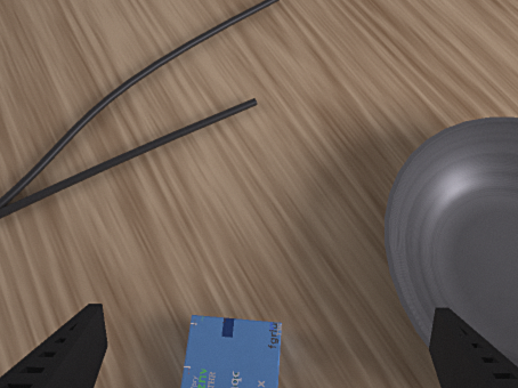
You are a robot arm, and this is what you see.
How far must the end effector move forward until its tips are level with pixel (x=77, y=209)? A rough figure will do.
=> 17 centimetres
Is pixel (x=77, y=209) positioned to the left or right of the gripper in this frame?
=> left
